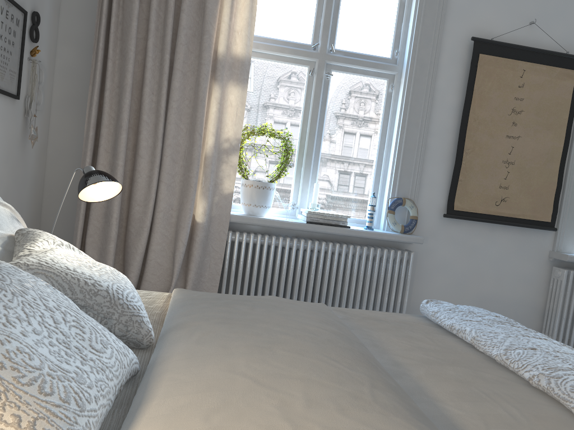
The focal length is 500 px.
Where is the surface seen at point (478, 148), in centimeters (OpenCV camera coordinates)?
(122, -48, 316)

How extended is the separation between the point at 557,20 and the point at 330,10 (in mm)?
1471

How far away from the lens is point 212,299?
4.86 feet

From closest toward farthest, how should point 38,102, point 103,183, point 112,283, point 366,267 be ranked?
point 112,283 → point 103,183 → point 38,102 → point 366,267

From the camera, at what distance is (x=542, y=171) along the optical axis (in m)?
3.23

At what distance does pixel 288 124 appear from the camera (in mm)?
3160

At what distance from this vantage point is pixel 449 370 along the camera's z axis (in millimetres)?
1207

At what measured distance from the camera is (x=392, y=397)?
90cm

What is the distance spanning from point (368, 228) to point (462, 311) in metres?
1.34

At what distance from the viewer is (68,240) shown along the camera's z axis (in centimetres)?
294

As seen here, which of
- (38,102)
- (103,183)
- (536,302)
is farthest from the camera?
(536,302)

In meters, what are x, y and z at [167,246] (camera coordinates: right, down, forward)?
(-0.66, 0.12, 2.75)

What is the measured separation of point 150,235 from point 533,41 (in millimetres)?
2673

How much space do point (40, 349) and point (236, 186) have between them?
2488mm

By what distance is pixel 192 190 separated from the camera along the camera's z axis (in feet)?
8.86

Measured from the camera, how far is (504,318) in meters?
1.74

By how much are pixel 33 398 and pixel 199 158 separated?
2.18m

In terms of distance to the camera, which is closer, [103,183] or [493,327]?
[493,327]

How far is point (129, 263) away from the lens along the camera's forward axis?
269cm

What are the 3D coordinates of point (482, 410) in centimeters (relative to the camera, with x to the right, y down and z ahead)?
(39, 38, 100)

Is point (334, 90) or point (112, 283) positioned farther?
point (334, 90)

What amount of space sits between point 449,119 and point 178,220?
71.2 inches
